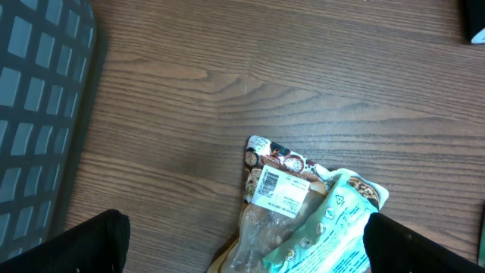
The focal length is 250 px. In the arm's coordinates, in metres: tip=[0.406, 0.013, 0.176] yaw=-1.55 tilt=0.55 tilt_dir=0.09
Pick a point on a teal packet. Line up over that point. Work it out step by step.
Teal packet: at (322, 249)
Going straight down, the gripper lands at: (248, 185)
Error right in the picture ≈ 0.067 m
Error up in the picture ≈ -0.054 m
Picture right, in the arm's axes = (cos(yaw), sin(yaw)) = (cos(-1.55), sin(-1.55)) = (0.021, -1.000)
Picture up, in the arm's axes = (-sin(yaw), cos(yaw)) = (1.000, 0.021)
Move = error right * picture right + error up * picture up = 0.067 * (0.021, -1.000) + (-0.054) * (1.000, 0.021) = (-0.053, -0.068) m
New position = tip + move = (0.406, 0.013) + (-0.053, -0.068) = (0.353, -0.055) m
Distance to move = sqrt((-0.053)^2 + (-0.068)^2) = 0.086 m
Lined up before the move (within 0.02 m)? 0.086 >= 0.02, so no
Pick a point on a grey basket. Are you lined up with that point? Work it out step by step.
Grey basket: at (48, 26)
Going straight down, the gripper lands at: (248, 185)
Error right in the picture ≈ -0.156 m
Error up in the picture ≈ 0.125 m
Picture right, in the arm's axes = (cos(yaw), sin(yaw)) = (cos(-1.55), sin(-1.55)) = (0.021, -1.000)
Picture up, in the arm's axes = (-sin(yaw), cos(yaw)) = (1.000, 0.021)
Move = error right * picture right + error up * picture up = -0.156 * (0.021, -1.000) + 0.125 * (1.000, 0.021) = (0.122, 0.159) m
New position = tip + move = (0.406, 0.013) + (0.122, 0.159) = (0.528, 0.172) m
Distance to move = sqrt(0.122^2 + 0.159^2) = 0.200 m
Lined up (within 0.02 m)? 0.200 >= 0.02, so no
